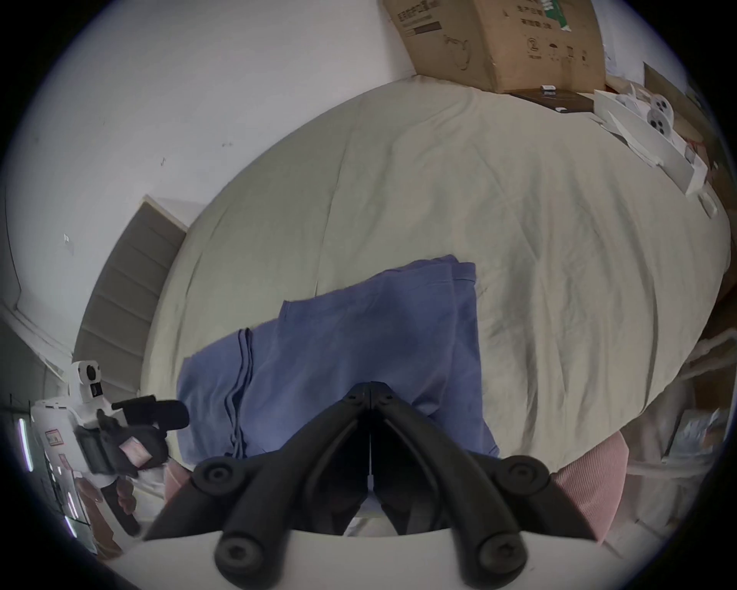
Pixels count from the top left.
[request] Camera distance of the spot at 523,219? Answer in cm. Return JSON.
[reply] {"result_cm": 16.9}
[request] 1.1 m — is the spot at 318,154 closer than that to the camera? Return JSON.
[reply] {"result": true}
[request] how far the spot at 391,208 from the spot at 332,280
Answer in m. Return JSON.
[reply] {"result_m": 0.109}
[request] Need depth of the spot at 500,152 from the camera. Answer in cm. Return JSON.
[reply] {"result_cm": 21.6}
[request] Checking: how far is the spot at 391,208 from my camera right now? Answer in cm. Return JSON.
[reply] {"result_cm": 24.3}
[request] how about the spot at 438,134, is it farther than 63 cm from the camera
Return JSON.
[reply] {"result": false}
